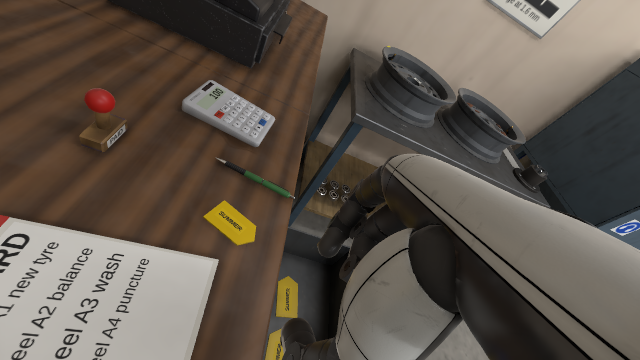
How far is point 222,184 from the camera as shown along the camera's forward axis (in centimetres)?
40.3

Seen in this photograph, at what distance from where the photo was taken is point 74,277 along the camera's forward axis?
25.4 centimetres

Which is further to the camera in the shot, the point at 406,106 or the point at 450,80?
the point at 450,80

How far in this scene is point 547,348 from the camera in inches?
2.38

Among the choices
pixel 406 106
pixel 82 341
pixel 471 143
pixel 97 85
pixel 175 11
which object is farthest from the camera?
pixel 471 143

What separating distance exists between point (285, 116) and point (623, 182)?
148.9 cm

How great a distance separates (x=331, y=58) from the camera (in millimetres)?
1390

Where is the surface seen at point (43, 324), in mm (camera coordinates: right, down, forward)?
(-236, 123, 227)

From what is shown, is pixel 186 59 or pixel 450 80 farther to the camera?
pixel 450 80

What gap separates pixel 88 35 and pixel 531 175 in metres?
1.540

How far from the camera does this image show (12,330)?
0.217 metres

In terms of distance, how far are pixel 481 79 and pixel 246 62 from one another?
4.333 ft

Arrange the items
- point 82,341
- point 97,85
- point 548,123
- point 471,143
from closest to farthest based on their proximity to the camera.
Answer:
point 82,341 < point 97,85 < point 471,143 < point 548,123

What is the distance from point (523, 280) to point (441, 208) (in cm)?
3.8

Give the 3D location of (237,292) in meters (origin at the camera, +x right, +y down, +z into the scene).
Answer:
(-0.099, 0.135, 0.319)

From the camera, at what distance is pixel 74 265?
260 millimetres

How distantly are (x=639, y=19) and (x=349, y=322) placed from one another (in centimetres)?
191.3

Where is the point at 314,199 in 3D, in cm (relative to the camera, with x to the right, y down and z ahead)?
(-2.9, 10.3, 140.9)

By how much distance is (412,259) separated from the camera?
97mm

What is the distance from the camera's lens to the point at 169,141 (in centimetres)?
40.9

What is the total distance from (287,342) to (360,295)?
0.096m

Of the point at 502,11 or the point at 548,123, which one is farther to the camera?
the point at 548,123

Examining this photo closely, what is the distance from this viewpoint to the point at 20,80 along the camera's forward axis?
364 mm
